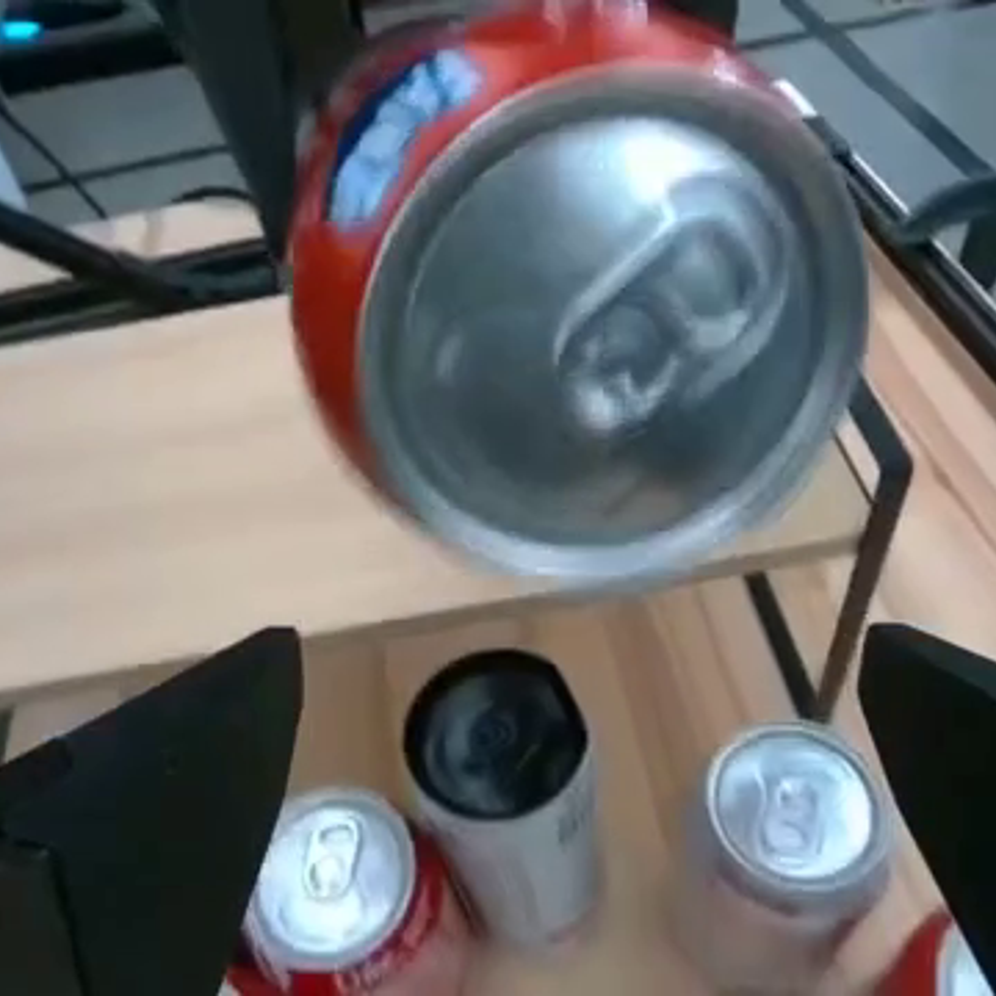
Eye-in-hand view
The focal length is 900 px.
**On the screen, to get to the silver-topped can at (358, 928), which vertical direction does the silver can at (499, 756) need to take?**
down

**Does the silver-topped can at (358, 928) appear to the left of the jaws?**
yes

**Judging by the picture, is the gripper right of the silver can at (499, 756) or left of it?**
right

